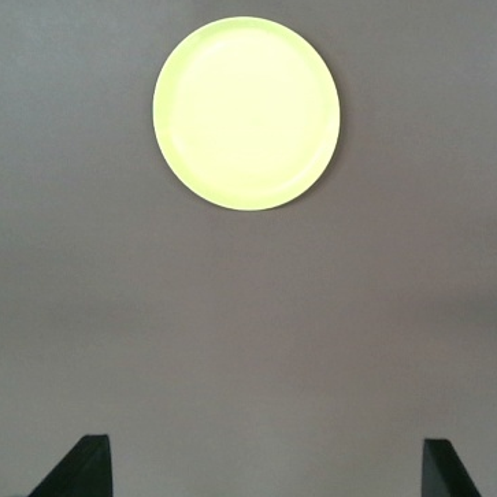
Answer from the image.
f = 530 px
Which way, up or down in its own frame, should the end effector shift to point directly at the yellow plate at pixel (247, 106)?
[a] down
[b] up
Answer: b
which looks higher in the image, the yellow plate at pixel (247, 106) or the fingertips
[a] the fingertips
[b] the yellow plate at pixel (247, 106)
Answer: b
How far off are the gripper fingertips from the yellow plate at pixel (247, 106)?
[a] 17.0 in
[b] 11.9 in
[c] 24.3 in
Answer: a
